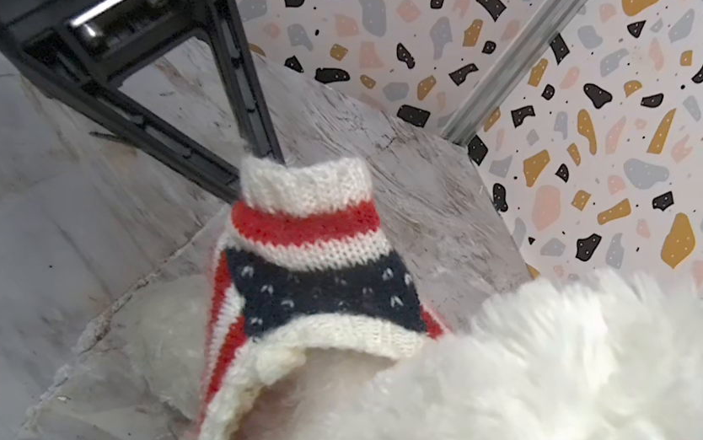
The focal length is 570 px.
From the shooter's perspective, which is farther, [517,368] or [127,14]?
[127,14]

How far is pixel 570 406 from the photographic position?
88 millimetres

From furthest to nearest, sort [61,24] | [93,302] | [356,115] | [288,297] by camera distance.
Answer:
[356,115] → [93,302] → [61,24] → [288,297]

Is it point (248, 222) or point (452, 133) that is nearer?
point (248, 222)

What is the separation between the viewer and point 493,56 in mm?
870

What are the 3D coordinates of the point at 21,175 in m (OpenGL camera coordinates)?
(-0.192, 0.020, -0.421)

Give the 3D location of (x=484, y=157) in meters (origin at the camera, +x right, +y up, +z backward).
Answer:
(0.215, 0.093, -0.907)

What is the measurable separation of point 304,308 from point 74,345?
237 mm

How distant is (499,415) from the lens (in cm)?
9.2

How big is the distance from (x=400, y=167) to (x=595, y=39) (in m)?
0.34

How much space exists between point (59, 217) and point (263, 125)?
24.8 centimetres

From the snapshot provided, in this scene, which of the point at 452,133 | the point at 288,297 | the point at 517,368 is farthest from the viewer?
the point at 452,133

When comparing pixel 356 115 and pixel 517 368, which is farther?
pixel 356 115

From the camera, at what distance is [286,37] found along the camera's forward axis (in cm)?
77.9

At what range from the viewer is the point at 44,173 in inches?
16.97

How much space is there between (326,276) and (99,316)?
0.25 m

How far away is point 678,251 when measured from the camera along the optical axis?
0.63m

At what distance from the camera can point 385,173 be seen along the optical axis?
696mm

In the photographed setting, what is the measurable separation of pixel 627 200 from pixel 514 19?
30.4 cm

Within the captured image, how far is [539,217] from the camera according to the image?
2.631ft

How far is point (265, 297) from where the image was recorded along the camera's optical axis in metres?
0.17

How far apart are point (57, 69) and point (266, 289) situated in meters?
0.09

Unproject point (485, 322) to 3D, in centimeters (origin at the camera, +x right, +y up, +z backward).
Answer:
(2.9, -2.0, -11.7)
